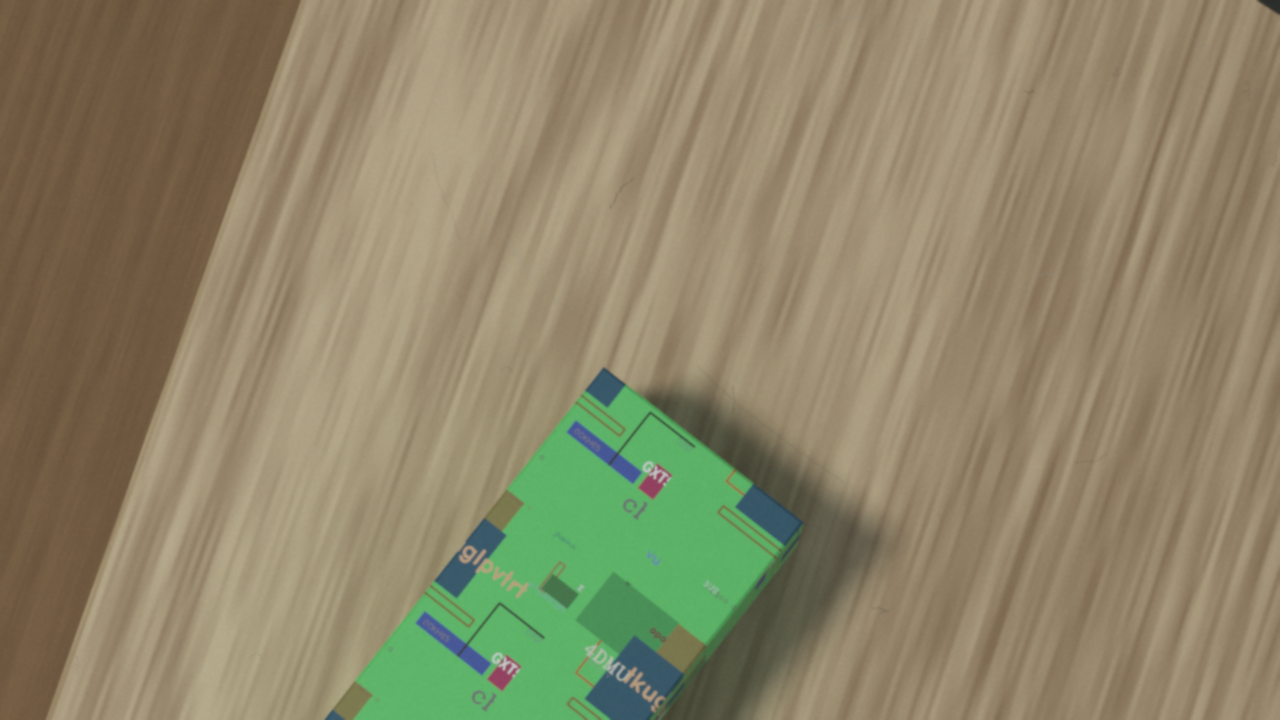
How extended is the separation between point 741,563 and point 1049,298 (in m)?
0.145

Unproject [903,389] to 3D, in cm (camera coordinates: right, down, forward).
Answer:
(7.9, 0.9, 148.5)

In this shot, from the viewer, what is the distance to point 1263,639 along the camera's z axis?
4.838 ft

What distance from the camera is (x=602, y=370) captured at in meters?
1.417

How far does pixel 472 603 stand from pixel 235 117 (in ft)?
2.661

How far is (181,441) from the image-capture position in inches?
58.41

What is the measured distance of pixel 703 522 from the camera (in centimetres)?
141.1

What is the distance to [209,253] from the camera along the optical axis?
2180mm

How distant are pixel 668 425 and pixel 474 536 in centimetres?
6.4

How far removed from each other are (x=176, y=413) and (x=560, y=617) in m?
0.151

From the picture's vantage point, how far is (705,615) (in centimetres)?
140.7

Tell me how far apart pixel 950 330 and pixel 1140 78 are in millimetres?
97

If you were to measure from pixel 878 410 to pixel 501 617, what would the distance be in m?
0.147

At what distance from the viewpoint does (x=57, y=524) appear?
2164mm

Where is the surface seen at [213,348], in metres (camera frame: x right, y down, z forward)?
(-0.128, -0.003, 1.487)

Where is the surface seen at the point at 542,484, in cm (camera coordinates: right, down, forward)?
(-2.8, 3.6, 141.2)

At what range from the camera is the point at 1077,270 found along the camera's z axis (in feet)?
4.888

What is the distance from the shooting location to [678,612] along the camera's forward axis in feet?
4.617
